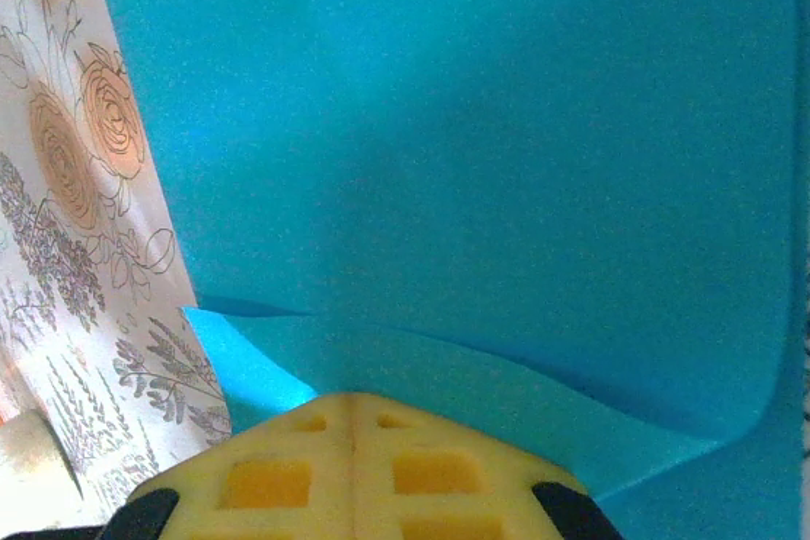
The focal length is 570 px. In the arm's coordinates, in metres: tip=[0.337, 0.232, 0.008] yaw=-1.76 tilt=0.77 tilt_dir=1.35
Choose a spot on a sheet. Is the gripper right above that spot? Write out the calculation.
Sheet: at (504, 118)
Going straight down, the gripper lands at: (361, 416)
Error right in the image ~ 0.020 m
Error up in the image ~ 0.054 m
Image right, in the arm's axes = (cos(yaw), sin(yaw)) = (cos(-1.76), sin(-1.76)) = (-0.188, -0.982)
Image up, in the arm's axes = (-sin(yaw), cos(yaw)) = (0.982, -0.188)
Move = error right * image right + error up * image up = 0.020 * (-0.188, -0.982) + 0.054 * (0.982, -0.188) = (0.049, -0.030) m
New position = tip + move = (0.337, 0.232) + (0.049, -0.030) = (0.386, 0.202) m
Length of the move = sqrt(0.049**2 + (-0.030)**2) = 0.057 m
Lined up (within 0.02 m)? 0.057 >= 0.02, so no
